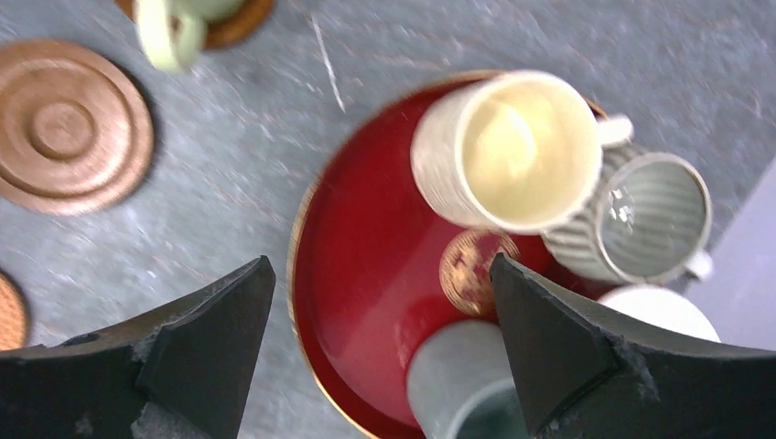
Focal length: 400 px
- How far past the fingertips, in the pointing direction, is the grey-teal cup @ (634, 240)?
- Still 100mm.
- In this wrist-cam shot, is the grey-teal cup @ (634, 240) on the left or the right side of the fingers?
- Hmm, right.
